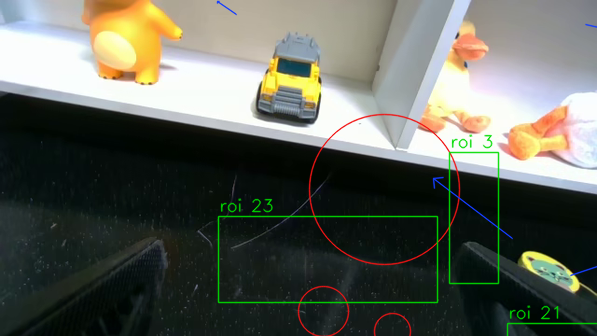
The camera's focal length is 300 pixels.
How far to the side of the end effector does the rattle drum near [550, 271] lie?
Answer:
26.0 centimeters to the right.
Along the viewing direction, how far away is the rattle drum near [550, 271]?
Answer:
31.3 centimeters.
